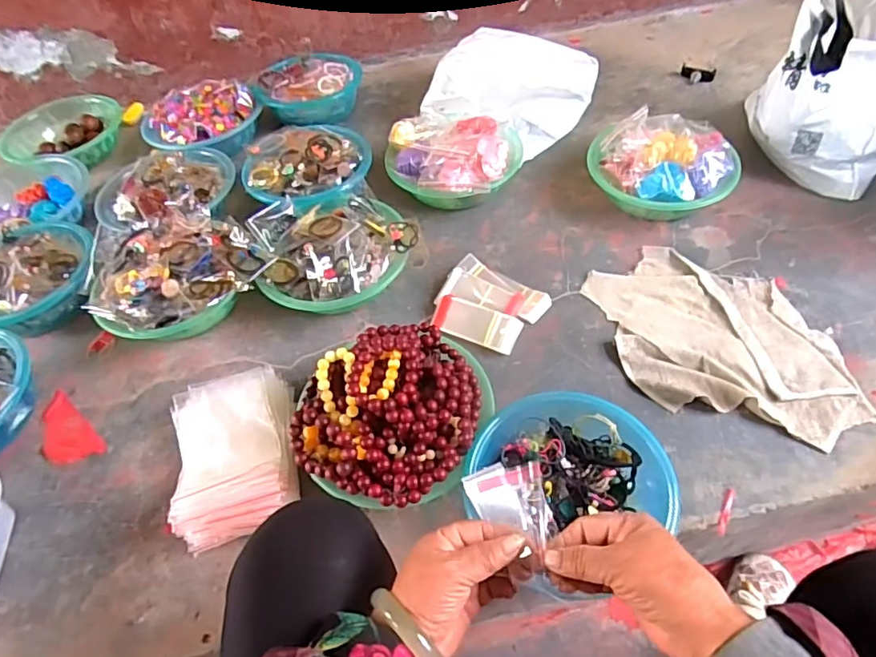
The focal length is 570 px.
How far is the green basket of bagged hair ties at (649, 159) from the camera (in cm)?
95.8
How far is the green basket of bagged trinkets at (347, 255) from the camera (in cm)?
88.4
